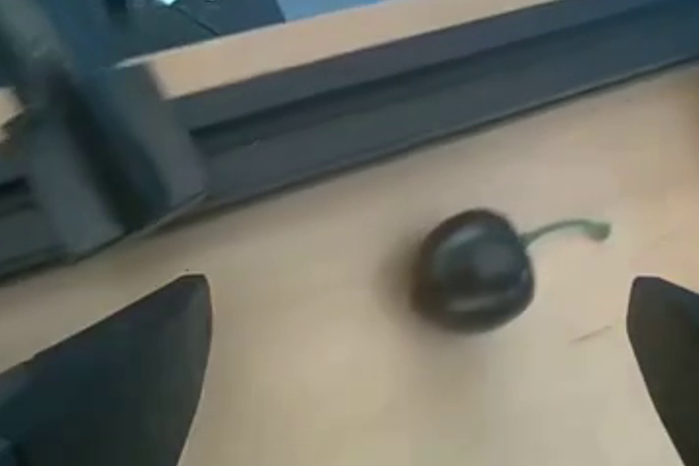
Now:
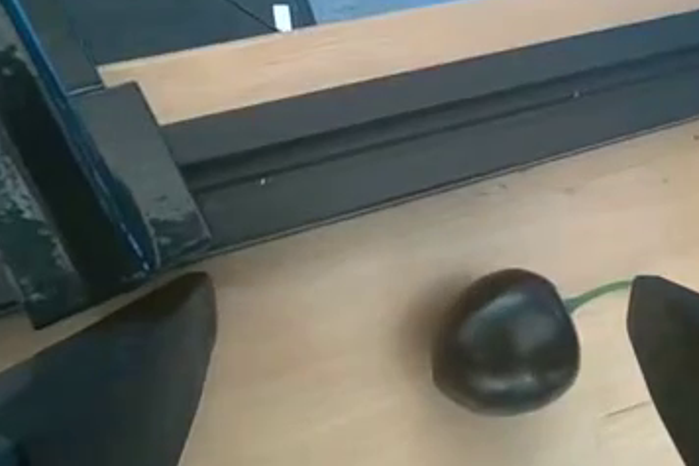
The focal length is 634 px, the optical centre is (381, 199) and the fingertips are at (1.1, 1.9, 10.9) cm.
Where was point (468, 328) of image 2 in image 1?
[437, 258]
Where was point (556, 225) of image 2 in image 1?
[510, 176]
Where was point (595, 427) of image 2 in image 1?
[559, 351]
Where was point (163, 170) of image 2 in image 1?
[174, 134]
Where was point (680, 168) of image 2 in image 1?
[617, 124]
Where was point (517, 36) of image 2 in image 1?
[457, 15]
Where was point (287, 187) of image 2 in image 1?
[275, 148]
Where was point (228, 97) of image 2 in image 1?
[224, 74]
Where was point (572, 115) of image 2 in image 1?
[510, 81]
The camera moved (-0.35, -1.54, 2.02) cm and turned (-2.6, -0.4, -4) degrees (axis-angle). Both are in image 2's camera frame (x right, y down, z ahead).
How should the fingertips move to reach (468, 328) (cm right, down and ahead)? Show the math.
Match in image 1: (437, 258)
Lens distortion: small
With the camera's turn undone = (437, 258) rotated by (2.6, 0.4, 4) degrees = (438, 233)
Disparity in y = 233 − 328 = -95 px
Pixels from centre = 233 − 199 = 34 px
Depth = (focal length × move down − pixels from centre × move ahead) ÷ disparity = (634 × (-1.54) − 34 × 2.02) ÷ (-95) = (-976.36 − 68.68) ÷ (-95) = -1045.04 ÷ (-95) = 11.0 cm
Right of the camera = (x − centre x) × depth ÷ focal length = (468 − 381) × 11.0 ÷ 634 = 1.5 cm
Down from the camera = (y − centre y) × depth ÷ focal length = (328 − 199) × 11.0 ÷ 634 = 2.2 cm
From the fingertips = (right, down, depth) − fingertips = (1.5, 2.2, 11.0) − (1.1, 1.9, 10.9) = (0.4, 0.3, 0.1) cm
Between the fingers? yes
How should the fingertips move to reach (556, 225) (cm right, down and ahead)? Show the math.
Match in image 1: (510, 176)
Lens distortion: small
With the camera's turn undone = (510, 176) rotated by (2.6, 0.4, 4) degrees = (517, 156)
Disparity in y = 156 − 225 = -69 px
Pixels from centre = 156 − 199 = -43 px
Depth = (focal length × move down − pixels from centre × move ahead) ÷ disparity = (634 × (-1.54) − (-43) × 2.02) ÷ (-69) = (-976.36 − (-86.86)) ÷ (-69) = -889.5 ÷ (-69) = 12.9 cm
Right of the camera = (x − centre x) × depth ÷ focal length = (556 − 381) × 12.9 ÷ 634 = 3.6 cm
Down from the camera = (y − centre y) × depth ÷ focal length = (225 − 199) × 12.9 ÷ 634 = 0.5 cm
From the fingertips = (right, down, depth) − fingertips = (3.6, 0.5, 12.9) − (1.1, 1.9, 10.9) = (2.5, -1.4, 2.0) cm
Between the fingers? no
